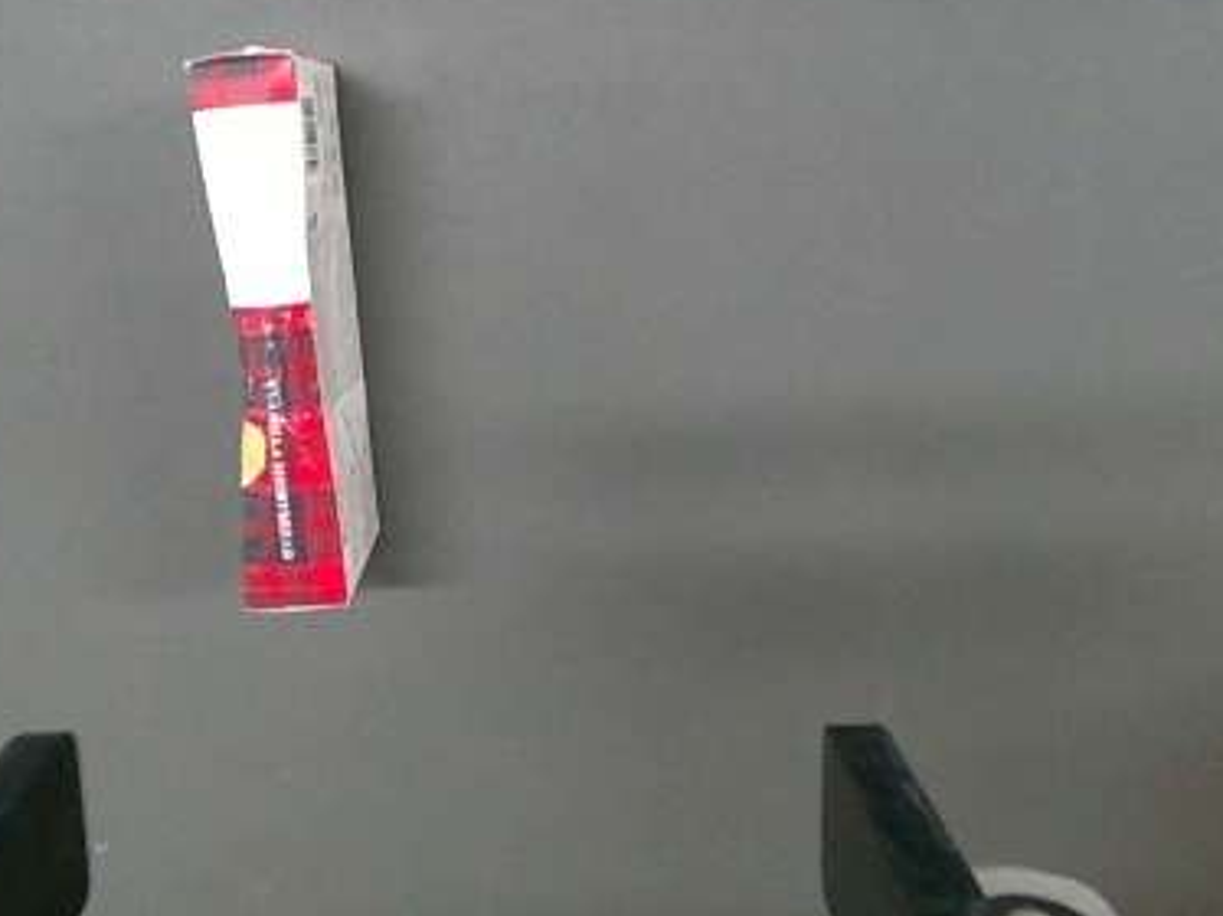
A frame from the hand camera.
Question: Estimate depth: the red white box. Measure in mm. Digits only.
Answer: 438

